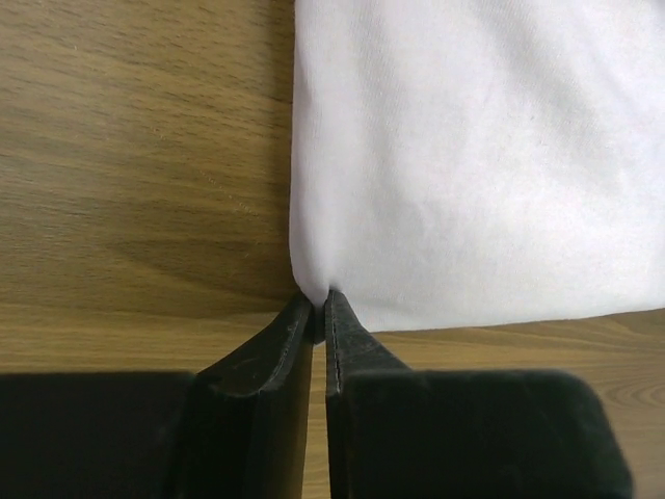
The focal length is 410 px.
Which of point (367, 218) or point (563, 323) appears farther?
point (563, 323)

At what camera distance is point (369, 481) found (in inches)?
1.17

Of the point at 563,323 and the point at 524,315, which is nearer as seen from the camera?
the point at 524,315

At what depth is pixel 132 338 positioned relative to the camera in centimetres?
13.9

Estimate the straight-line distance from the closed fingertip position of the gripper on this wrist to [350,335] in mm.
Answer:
51

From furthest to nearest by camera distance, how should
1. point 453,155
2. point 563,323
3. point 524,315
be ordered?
1. point 563,323
2. point 524,315
3. point 453,155

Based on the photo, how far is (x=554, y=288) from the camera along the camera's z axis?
0.156 m

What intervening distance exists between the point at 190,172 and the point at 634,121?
0.449 feet

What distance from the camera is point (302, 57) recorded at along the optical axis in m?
0.103

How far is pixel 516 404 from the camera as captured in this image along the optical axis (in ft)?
0.106

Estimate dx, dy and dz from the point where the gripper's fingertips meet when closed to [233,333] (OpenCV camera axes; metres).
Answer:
(-0.032, 0.012, 0.000)

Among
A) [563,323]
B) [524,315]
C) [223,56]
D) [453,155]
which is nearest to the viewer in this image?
[223,56]

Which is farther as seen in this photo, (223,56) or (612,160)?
(612,160)

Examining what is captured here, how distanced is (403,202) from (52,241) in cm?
10.3

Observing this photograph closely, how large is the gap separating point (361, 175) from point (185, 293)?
2.74 inches

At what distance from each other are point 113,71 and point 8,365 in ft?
0.337

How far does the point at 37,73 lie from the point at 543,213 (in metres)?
0.151

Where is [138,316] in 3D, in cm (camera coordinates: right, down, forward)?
(-6.6, 2.0, 13.5)

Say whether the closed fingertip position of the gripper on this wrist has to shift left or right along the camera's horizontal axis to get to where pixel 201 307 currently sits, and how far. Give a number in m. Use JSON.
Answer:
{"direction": "left", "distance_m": 0.040}

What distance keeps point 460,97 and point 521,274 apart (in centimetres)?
7.1

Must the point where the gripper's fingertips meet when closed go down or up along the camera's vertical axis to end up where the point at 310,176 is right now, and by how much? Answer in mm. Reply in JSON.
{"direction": "up", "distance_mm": 39}

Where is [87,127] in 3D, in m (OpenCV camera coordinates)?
(-0.062, -0.032, 0.101)

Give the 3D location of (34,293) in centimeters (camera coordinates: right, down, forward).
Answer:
(-9.0, 1.1, 12.0)

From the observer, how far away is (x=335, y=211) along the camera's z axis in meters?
0.125

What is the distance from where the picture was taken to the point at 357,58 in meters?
0.104

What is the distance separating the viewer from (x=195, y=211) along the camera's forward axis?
120mm

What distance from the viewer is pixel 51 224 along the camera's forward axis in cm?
11.1
